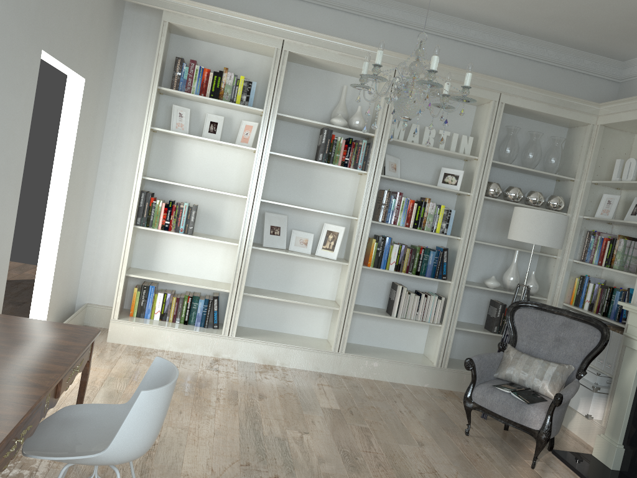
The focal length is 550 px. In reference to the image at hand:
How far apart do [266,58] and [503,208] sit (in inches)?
104

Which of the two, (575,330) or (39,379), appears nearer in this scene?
(39,379)

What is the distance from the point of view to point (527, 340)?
14.0 ft

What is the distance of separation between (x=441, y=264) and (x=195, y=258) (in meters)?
2.23

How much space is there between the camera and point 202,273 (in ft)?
16.3

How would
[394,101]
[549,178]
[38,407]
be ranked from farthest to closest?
1. [549,178]
2. [394,101]
3. [38,407]

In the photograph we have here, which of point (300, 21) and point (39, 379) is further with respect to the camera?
point (300, 21)

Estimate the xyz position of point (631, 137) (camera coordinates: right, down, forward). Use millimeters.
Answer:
(2860, -930, 5047)

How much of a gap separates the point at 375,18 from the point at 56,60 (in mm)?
2815

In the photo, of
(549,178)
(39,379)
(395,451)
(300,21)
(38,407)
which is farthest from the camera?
(549,178)

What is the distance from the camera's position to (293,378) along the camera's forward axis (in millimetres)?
4547

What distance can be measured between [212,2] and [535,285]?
385 centimetres

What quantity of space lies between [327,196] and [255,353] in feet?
5.06

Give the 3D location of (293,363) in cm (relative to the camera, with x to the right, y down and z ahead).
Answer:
(-21, 109, 480)

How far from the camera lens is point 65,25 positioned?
10.8ft

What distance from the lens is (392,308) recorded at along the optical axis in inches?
196

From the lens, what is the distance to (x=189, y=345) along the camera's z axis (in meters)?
4.64

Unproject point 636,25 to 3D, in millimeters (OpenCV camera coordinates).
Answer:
(2547, -1709, 4424)

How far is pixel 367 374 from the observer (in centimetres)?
492

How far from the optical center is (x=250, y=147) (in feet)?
15.4

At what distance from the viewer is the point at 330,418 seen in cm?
387

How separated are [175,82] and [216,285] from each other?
5.73 feet
